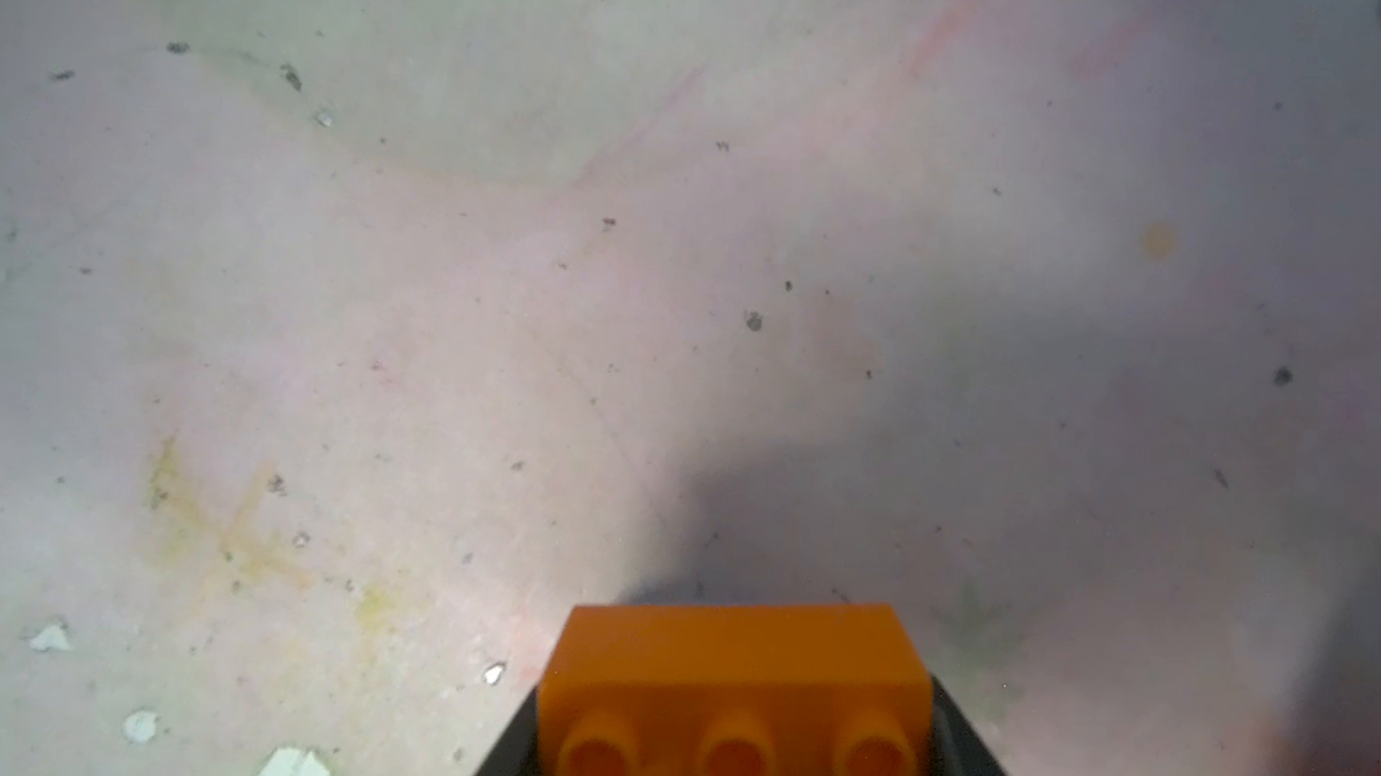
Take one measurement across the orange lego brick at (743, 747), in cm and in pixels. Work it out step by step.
True size: about 4.1 cm
Endpoints: (538, 747), (929, 747)
Size in pixels = 929 - 538 = 391 px
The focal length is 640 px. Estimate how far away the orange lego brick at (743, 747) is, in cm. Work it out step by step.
Distance = focal length * true size / size in pixels = 640 * 4.1 / 391 = 6.7 cm
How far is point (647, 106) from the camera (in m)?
0.12
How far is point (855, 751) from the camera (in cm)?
6.9
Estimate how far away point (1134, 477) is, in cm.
11.6
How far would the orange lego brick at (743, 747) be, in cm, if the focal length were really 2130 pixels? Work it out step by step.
Distance = focal length * true size / size in pixels = 2130 * 4.1 / 391 = 22.3 cm
